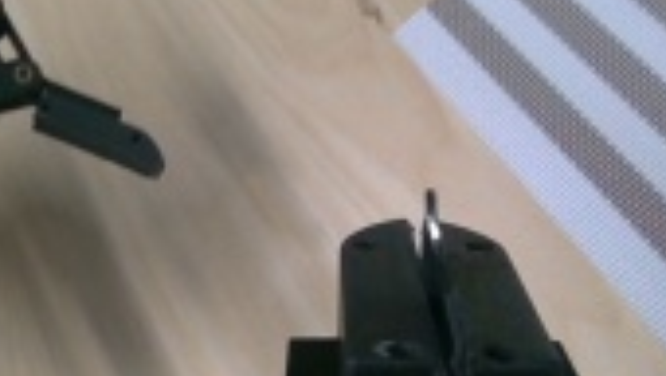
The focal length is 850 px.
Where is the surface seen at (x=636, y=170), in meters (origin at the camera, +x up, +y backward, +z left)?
(0.005, -0.239, -0.085)

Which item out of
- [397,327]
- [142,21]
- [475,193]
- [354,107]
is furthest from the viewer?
[142,21]

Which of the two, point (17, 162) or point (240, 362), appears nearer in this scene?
point (240, 362)

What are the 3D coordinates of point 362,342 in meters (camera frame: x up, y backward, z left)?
(-0.015, -0.080, -0.003)

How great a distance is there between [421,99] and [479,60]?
2.2 centimetres

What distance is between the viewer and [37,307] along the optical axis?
32.9 cm

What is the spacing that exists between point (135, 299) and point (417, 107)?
0.123 metres

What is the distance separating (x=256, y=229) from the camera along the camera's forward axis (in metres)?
0.293

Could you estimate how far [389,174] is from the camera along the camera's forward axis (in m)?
0.276

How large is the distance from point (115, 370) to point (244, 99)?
10.8cm

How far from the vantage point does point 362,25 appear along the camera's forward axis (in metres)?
0.301

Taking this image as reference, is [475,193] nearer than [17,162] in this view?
Yes

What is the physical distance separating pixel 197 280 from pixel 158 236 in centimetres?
2.6

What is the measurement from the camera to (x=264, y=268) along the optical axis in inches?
11.28

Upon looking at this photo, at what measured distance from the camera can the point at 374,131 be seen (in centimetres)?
28.4

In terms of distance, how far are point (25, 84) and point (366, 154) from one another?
0.354ft

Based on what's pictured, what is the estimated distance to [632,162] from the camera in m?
0.240

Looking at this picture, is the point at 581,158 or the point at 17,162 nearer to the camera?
the point at 581,158

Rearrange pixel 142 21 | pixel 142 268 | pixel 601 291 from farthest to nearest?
pixel 142 21, pixel 142 268, pixel 601 291

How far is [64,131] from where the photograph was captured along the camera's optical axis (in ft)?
0.815

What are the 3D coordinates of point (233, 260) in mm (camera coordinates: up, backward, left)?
(-25, -293, 34)

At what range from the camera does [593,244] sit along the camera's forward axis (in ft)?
0.778

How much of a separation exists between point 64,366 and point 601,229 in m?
0.198
